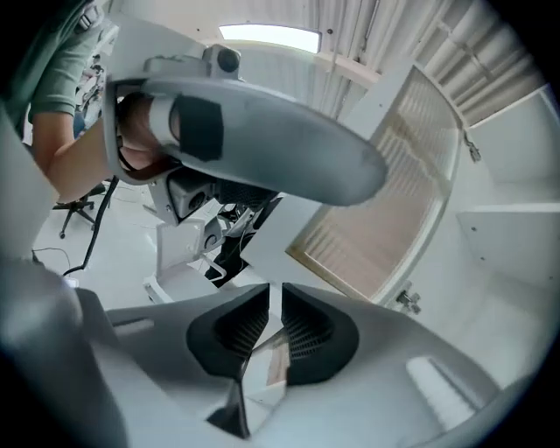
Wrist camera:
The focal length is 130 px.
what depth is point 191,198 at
9.6 centimeters
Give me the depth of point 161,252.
62.0 centimeters
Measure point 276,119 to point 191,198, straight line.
9.1 centimeters
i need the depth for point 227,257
100.6 centimeters
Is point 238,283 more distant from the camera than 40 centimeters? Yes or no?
Yes
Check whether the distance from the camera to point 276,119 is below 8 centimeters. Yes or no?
Yes
